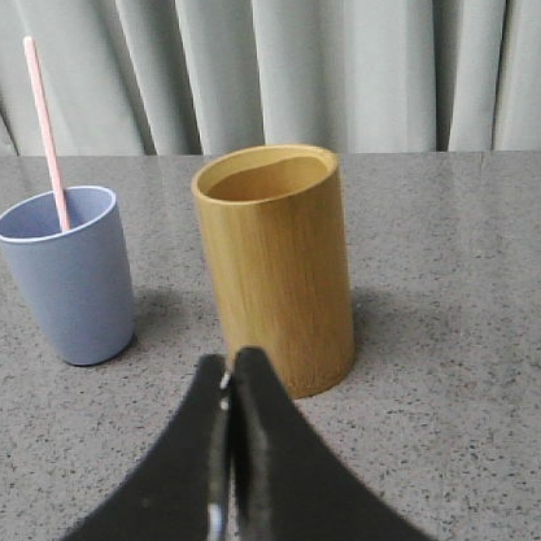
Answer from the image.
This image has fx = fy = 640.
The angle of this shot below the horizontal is 31°.
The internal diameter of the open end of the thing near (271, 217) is 7.6 cm.
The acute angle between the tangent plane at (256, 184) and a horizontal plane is 86°.
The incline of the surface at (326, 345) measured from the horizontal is 88°.
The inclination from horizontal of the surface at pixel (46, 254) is 85°.
